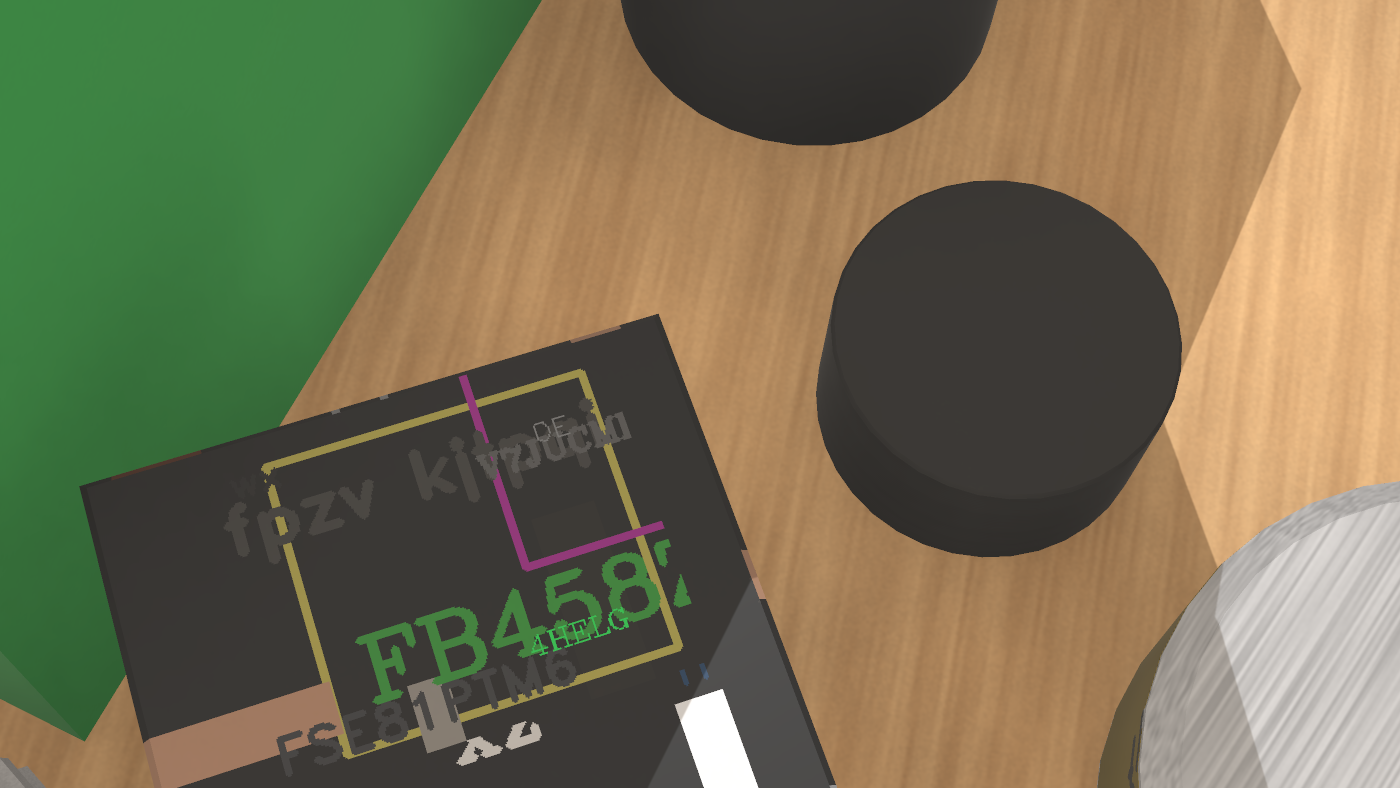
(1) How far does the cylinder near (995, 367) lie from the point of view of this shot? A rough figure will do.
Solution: 0.28m.
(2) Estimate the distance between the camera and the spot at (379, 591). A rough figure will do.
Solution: 0.22m.
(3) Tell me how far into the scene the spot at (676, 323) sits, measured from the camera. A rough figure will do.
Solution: 0.31m.
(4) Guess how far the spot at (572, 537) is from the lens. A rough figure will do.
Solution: 0.22m.
